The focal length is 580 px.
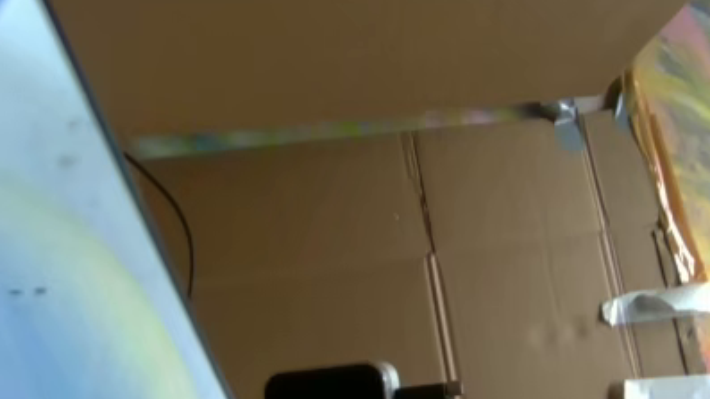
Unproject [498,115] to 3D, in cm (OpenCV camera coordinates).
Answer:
(25.0, -14.6, 102.3)

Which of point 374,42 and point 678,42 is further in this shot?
point 678,42

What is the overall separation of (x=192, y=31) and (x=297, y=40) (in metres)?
0.120

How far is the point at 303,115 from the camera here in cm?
87.3

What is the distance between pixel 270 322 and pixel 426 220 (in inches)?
11.89

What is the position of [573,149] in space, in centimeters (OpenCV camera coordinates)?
(38.4, -8.7, 102.1)

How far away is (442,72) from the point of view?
82.4 cm

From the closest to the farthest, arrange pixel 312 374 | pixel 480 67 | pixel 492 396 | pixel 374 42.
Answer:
1. pixel 312 374
2. pixel 374 42
3. pixel 480 67
4. pixel 492 396

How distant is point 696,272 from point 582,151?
291 mm

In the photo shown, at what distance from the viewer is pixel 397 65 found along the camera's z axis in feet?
2.571

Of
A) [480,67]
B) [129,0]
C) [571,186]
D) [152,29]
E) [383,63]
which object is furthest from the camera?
[571,186]

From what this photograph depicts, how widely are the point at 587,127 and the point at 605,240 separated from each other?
0.670ft

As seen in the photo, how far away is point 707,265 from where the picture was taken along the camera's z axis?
0.994 metres

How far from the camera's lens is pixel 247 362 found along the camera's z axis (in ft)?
2.908

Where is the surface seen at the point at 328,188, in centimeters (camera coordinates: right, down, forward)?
(-4.3, -1.6, 96.3)

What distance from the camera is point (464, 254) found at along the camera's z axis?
3.140 feet

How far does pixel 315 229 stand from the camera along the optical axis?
94.5 cm

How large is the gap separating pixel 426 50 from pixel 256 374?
535 millimetres

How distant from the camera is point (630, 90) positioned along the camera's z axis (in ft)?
3.485

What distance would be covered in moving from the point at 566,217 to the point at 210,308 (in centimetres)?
61.0

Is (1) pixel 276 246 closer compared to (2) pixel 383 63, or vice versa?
(2) pixel 383 63

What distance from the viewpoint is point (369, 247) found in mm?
946

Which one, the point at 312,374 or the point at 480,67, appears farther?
the point at 480,67
